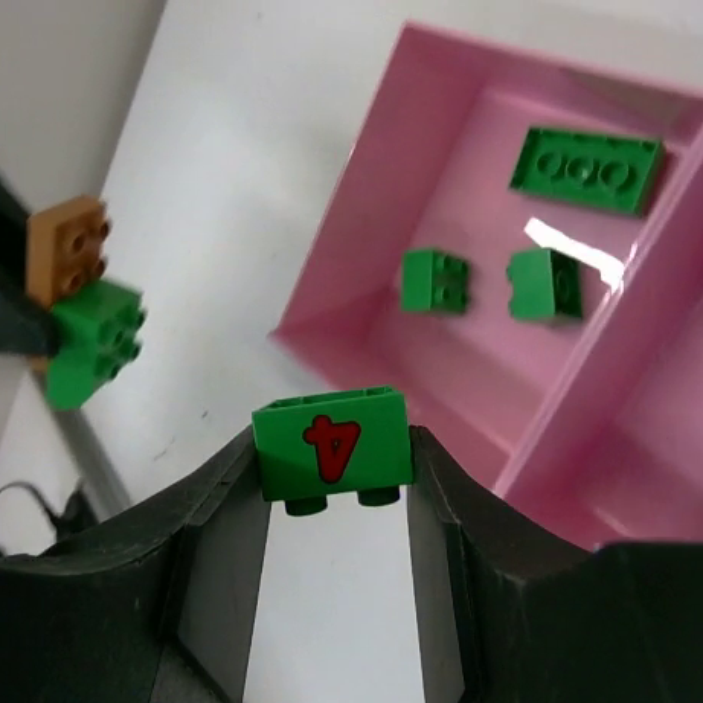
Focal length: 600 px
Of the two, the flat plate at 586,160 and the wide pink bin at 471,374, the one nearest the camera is the flat plate.
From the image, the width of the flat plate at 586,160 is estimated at 3.4 centimeters.
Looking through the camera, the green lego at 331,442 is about 12.3 centimeters away.
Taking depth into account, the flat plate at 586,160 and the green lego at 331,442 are 21.4 centimeters apart.
